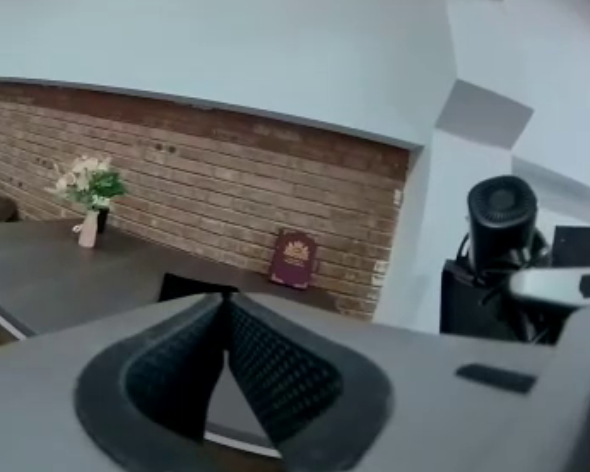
depth from camera for the spot at (259, 28)
Measure in mm.
Answer: 888 millimetres.
Range to the spot at (421, 216) (mm)?
Answer: 1006 millimetres.
What depth does the camera see the spot at (125, 233) at (mm)?
Answer: 1053 millimetres.
distance camera the spot at (29, 139)
Measure in mm.
Answer: 947 millimetres.
What is the distance between the camera and the spot at (296, 277) (mm)?
Answer: 1075 millimetres.
Guess how far the spot at (243, 31) is from the lens. Measure in mm.
Answer: 883 millimetres.
How far is the spot at (12, 206) from where the picture was taken (mm)?
Answer: 965 millimetres.
What's the distance between the spot at (243, 31) and the spot at (125, 233) (mm)?
Answer: 1103 millimetres.
